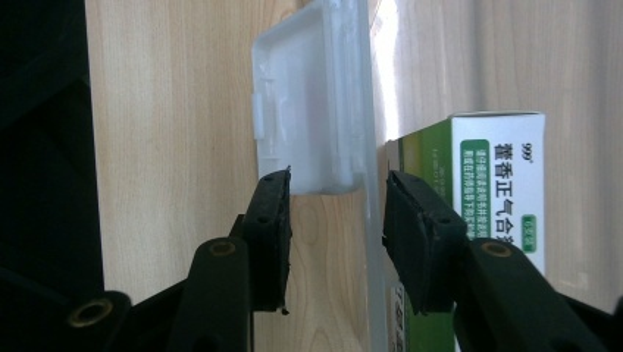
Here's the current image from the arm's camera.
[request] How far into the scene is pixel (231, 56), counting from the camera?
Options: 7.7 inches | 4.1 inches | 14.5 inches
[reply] 7.7 inches
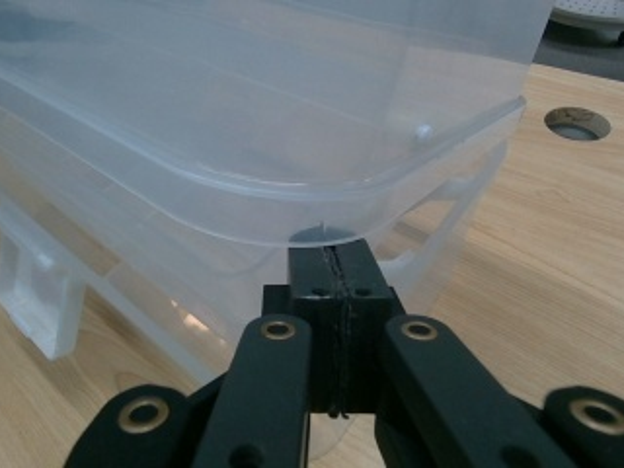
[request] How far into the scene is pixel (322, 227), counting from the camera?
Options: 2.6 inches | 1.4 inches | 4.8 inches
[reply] 4.8 inches
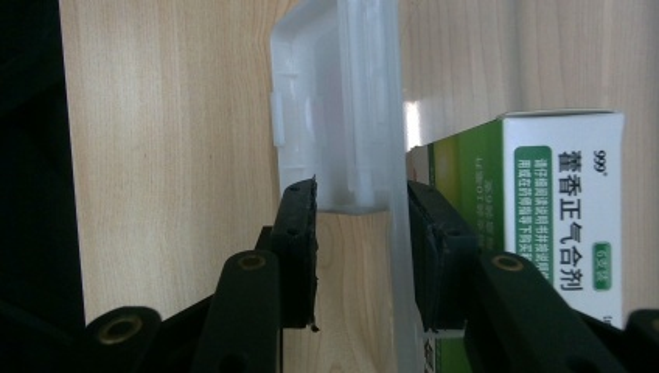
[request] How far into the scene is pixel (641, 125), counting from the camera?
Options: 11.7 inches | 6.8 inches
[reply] 6.8 inches
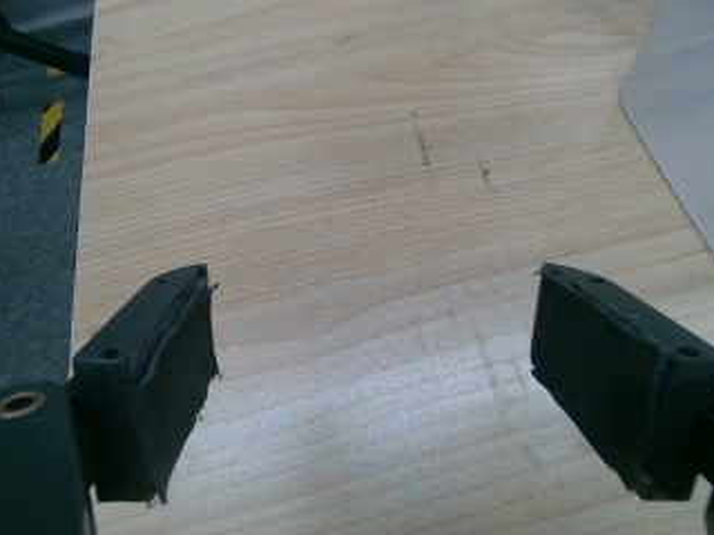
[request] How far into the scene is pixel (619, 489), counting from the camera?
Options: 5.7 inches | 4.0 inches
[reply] 5.7 inches
